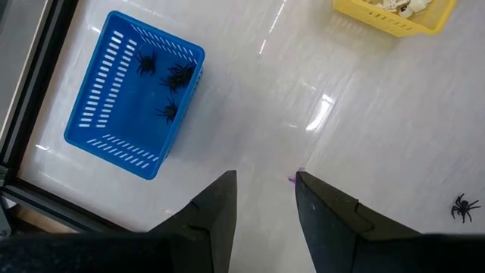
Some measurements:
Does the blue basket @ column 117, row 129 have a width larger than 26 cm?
no
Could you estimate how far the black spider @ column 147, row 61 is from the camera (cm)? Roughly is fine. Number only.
31
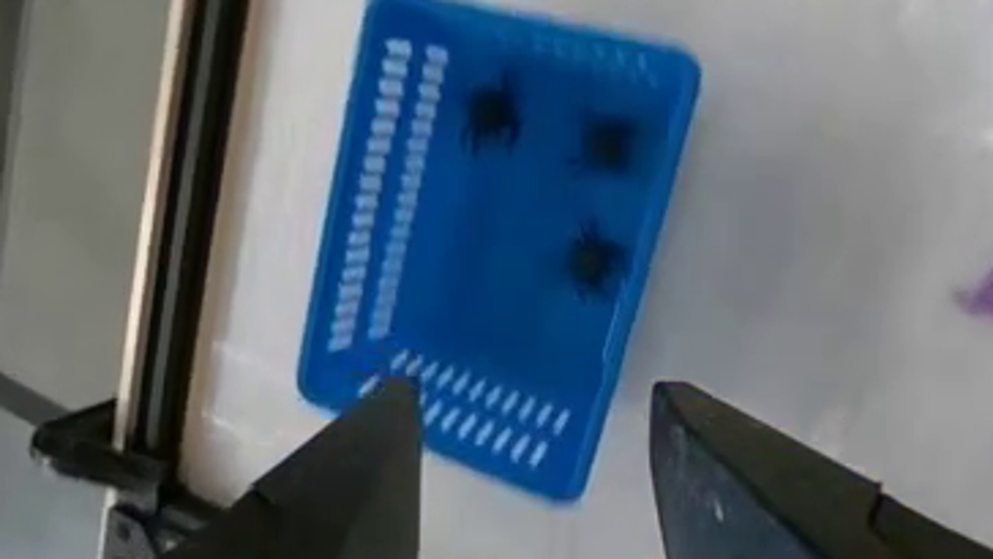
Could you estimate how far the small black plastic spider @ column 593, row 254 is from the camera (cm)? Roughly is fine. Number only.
33
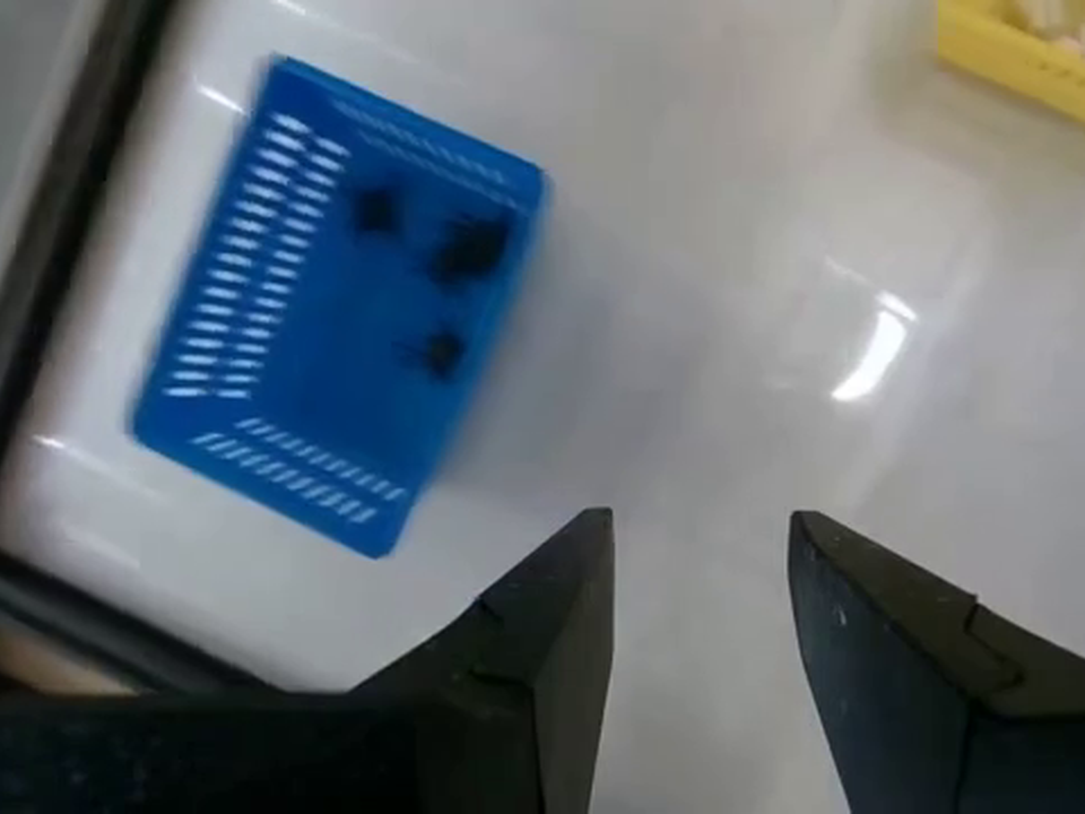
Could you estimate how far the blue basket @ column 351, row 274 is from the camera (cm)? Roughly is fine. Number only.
31
